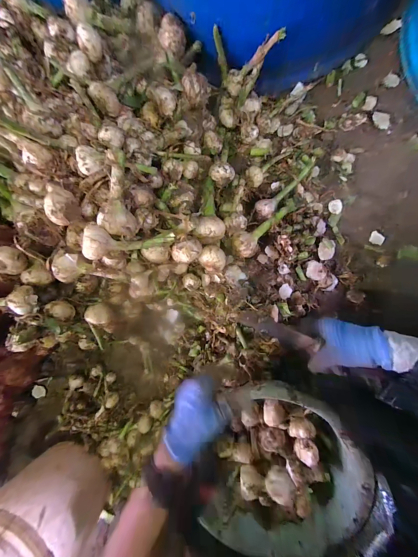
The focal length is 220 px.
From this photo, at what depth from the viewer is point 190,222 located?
0.36 m

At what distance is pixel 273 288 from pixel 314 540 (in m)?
0.47

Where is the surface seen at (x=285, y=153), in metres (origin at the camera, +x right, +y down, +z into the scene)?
(0.170, -0.279, 0.483)

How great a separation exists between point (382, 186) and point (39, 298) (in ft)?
2.40

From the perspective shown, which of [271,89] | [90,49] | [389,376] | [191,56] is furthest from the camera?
[271,89]

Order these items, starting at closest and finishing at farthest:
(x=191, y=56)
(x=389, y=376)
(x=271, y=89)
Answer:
1. (x=389, y=376)
2. (x=191, y=56)
3. (x=271, y=89)

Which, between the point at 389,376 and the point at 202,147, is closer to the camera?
the point at 389,376

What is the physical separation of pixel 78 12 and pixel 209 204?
1.400ft

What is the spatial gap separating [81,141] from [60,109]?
107 mm

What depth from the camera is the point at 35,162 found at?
0.34 m

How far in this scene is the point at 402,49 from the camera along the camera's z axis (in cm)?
47.3

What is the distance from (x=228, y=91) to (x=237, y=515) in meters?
0.89

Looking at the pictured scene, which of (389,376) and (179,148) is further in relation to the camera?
(179,148)

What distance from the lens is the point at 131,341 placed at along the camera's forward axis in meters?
0.56

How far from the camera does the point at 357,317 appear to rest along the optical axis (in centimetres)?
48.0

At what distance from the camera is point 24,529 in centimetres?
39.0

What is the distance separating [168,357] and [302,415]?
318 millimetres

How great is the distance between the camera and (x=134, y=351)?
0.56m

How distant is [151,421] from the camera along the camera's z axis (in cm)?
53.8

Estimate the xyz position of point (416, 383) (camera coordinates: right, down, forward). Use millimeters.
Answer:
(262, 133, 273)

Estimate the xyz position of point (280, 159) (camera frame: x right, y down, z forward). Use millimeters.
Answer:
(158, -264, 480)

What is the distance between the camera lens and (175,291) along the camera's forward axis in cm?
49.7

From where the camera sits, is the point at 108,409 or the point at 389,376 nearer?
the point at 389,376
